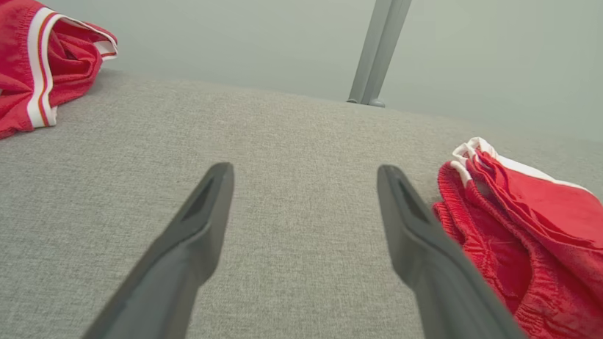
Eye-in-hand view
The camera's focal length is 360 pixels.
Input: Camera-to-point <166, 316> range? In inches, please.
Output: 2.5 in
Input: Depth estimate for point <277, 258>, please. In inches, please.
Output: 9.0 in
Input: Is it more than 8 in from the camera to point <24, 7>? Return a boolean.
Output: true
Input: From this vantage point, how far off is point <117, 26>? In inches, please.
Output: 26.2 in
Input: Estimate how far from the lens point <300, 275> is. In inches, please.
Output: 8.8 in
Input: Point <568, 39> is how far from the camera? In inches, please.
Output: 30.2 in
